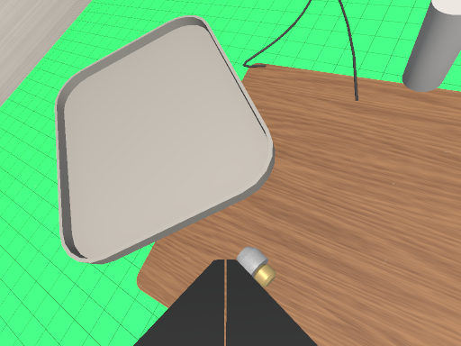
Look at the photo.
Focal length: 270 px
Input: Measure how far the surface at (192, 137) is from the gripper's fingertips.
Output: Approximately 22.1 cm.
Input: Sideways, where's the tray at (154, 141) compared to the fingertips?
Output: 9.2 cm left.
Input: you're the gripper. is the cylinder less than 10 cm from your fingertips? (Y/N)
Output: N.
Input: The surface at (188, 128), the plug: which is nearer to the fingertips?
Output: The plug.
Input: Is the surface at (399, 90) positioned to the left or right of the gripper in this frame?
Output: Right.
